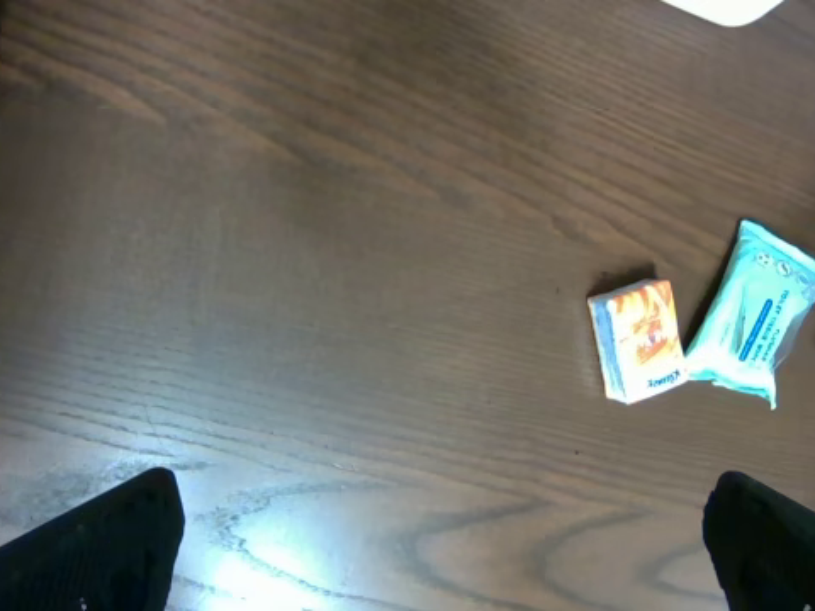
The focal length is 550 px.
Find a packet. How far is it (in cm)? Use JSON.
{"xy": [778, 280], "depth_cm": 42.7}
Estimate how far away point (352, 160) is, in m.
0.331
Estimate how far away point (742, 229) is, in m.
0.422
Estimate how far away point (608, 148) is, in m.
0.385
